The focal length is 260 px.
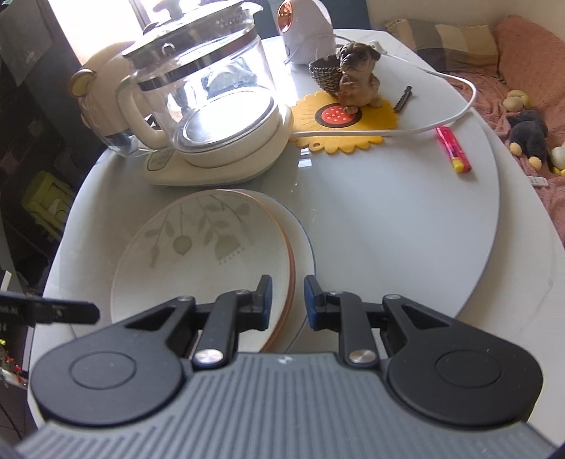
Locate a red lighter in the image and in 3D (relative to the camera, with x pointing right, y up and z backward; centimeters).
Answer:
(454,148), at (21.8, 8.9, -27.9)

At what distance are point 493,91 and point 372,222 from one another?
135.8 cm

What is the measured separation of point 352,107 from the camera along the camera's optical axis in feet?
1.180

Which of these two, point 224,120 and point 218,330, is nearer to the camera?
point 218,330

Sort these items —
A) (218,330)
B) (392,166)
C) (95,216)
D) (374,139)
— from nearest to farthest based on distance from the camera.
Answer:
(218,330), (392,166), (374,139), (95,216)

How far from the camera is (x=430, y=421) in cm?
3.3

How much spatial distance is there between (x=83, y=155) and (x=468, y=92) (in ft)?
7.431

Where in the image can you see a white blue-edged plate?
[304, 247]

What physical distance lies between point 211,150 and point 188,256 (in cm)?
12.6

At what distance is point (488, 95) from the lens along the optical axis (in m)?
0.906

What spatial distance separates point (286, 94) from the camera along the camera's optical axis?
1.491 ft

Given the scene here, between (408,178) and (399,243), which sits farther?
(408,178)

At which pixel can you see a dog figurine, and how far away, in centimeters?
(357,78), 32.2 centimeters

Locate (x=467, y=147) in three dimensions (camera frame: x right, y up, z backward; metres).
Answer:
(0.248, 0.097, -0.286)

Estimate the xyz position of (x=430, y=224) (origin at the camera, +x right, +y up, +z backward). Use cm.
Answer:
(14.9, -0.6, -24.0)

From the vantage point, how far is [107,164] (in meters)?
0.495

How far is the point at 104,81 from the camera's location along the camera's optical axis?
32.0 cm

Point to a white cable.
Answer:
(456, 117)

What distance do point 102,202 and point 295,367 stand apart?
0.506m

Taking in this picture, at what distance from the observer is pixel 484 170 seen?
0.849 feet

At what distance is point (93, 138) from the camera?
119.9cm

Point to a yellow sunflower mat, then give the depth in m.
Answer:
(346,124), 0.357 m
